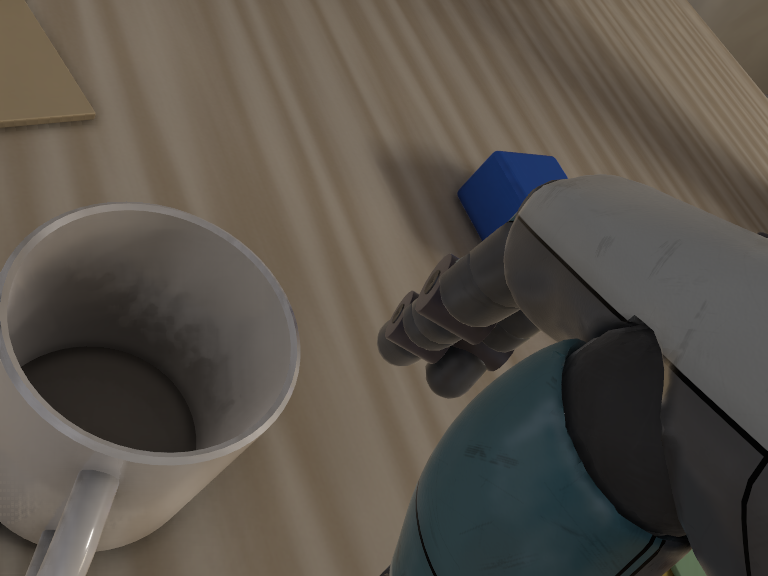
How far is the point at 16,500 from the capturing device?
211 mm

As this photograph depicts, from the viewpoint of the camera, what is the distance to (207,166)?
38.2 cm

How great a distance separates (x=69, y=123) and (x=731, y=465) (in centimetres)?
35.4

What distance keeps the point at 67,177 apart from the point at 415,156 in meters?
0.251

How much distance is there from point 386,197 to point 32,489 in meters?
0.300

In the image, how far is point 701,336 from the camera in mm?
86

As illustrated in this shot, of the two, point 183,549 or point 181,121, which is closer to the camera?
point 183,549

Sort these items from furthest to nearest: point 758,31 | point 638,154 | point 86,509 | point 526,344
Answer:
point 758,31, point 638,154, point 526,344, point 86,509

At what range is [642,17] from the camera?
105.8 cm

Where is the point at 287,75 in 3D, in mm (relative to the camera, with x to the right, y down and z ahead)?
(-67, -148, 471)

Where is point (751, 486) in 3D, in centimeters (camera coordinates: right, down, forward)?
(3.9, 2.1, 7.1)

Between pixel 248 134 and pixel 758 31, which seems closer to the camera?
pixel 248 134

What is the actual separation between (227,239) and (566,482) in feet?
0.547

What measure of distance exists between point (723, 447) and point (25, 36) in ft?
1.286

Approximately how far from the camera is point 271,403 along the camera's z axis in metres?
0.211

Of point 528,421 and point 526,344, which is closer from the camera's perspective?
point 528,421

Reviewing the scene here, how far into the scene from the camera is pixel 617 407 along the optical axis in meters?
0.090

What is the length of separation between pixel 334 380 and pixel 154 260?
0.429 ft

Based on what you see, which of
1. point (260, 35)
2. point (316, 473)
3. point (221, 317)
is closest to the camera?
point (221, 317)

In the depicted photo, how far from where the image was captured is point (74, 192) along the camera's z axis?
0.325 m

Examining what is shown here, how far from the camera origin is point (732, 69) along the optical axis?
118.5cm

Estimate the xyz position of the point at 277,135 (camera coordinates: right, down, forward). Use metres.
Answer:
(-0.068, -0.097, 0.429)

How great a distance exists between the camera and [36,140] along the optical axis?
1.083 ft
